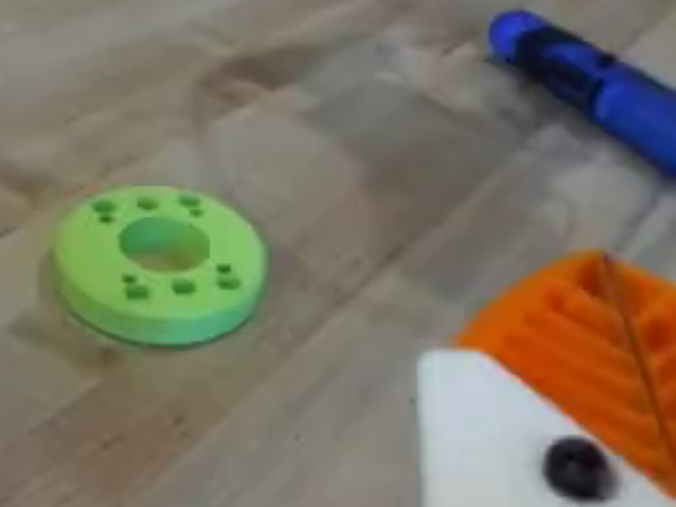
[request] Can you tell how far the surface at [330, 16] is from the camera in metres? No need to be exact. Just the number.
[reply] 0.68
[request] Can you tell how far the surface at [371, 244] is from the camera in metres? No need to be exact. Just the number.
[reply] 0.47
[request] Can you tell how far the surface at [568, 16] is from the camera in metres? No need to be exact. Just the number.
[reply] 0.78
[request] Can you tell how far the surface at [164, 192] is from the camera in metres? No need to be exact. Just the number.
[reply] 0.44
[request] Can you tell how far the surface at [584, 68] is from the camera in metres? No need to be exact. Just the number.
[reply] 0.62
